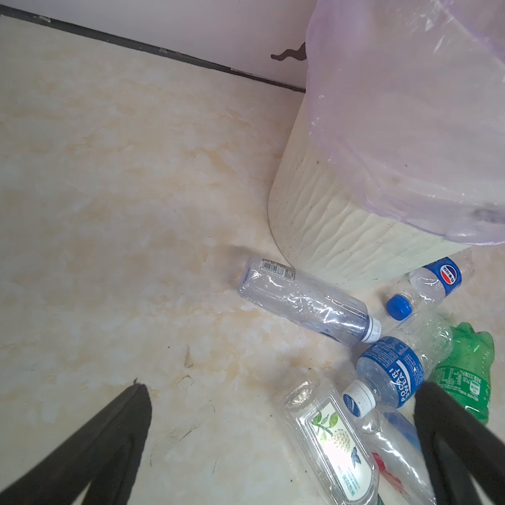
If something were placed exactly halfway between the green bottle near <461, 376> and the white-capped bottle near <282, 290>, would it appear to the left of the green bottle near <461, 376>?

yes

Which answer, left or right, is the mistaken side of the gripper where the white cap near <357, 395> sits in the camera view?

left

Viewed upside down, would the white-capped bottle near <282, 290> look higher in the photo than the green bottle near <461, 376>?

no

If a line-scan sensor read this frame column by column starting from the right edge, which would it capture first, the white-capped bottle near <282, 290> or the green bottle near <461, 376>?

the green bottle

